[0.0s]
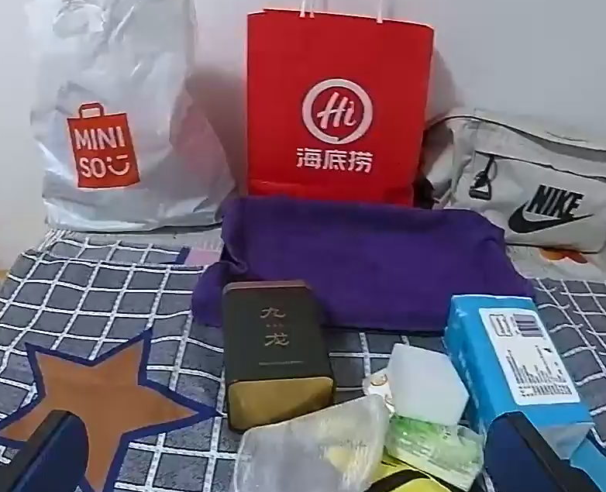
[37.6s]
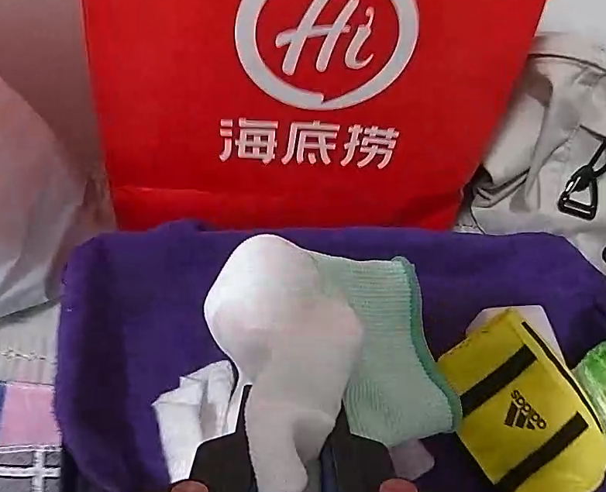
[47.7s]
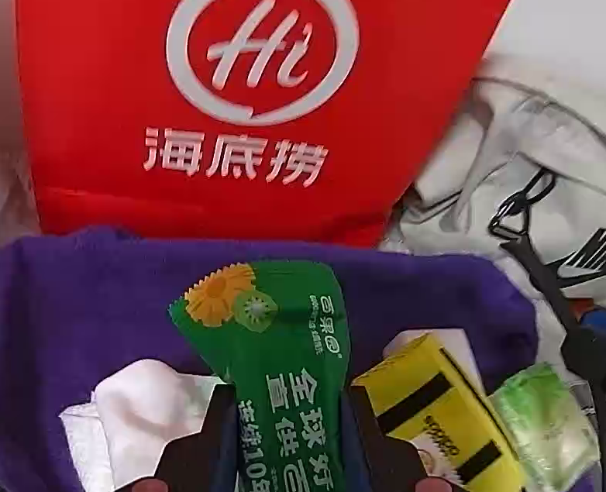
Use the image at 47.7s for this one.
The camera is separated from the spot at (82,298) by ten inches.
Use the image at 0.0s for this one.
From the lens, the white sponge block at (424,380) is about thirteen inches away.
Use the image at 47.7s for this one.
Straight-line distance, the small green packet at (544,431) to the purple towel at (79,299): eleven inches.
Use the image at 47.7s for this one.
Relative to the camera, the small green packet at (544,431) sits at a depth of nine inches.
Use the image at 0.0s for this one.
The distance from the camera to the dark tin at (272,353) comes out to fourteen inches.
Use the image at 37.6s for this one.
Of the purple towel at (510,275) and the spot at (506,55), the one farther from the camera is the purple towel at (510,275).
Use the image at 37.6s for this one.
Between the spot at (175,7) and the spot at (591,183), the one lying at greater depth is the spot at (591,183).
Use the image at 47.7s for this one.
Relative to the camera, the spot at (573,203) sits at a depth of thirteen inches.
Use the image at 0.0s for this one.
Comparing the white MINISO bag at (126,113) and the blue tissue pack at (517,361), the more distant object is the white MINISO bag.
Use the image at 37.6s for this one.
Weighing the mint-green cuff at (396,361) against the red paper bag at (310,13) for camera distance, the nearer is the mint-green cuff.
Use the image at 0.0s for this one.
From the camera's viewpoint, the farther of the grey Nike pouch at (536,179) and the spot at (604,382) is the grey Nike pouch at (536,179).
